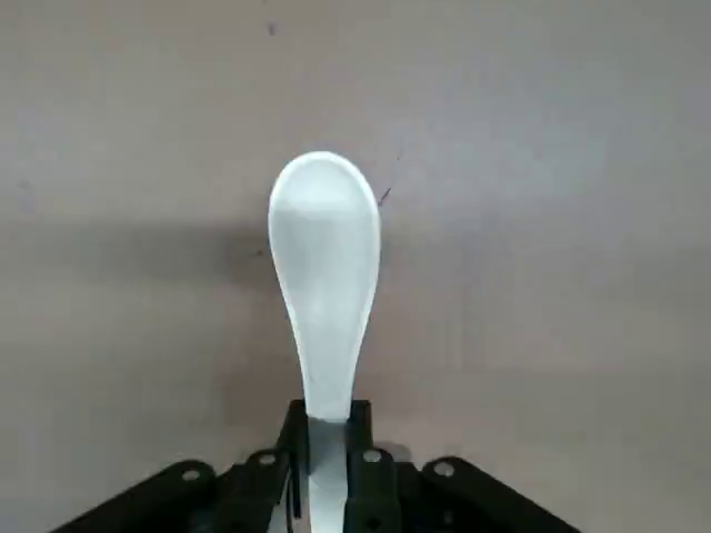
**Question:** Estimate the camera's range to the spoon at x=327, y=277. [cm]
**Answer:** 13.4 cm from the camera.

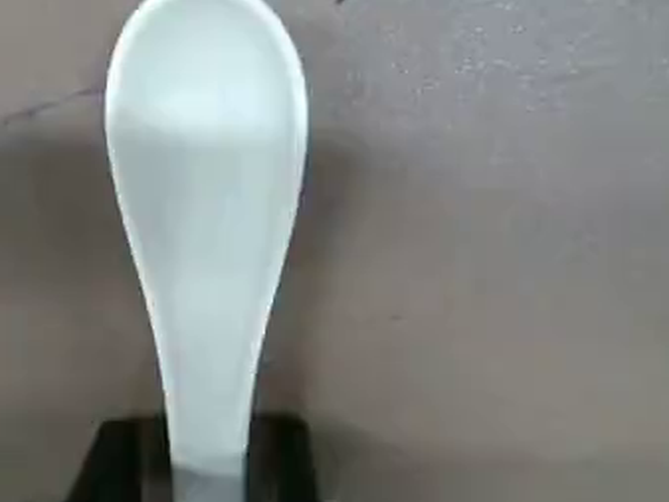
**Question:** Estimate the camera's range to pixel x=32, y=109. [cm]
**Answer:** 14.2 cm from the camera.

